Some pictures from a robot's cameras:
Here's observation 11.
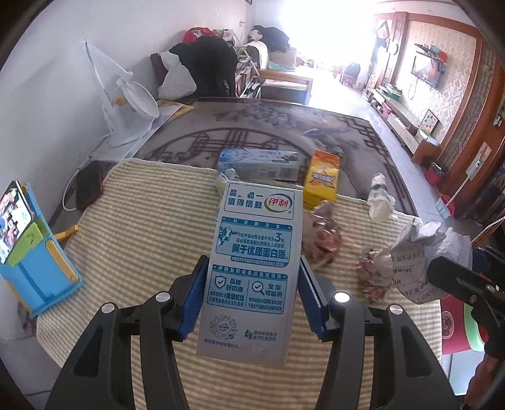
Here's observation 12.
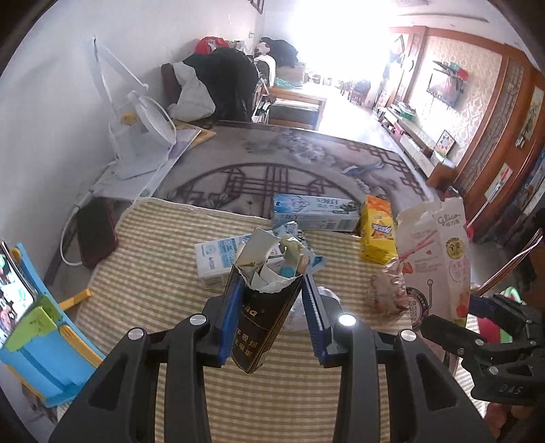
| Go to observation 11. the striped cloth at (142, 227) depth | 29.0 centimetres. |
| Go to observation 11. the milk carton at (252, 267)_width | 5.0 centimetres. |
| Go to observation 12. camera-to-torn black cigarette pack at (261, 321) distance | 11.0 centimetres. |
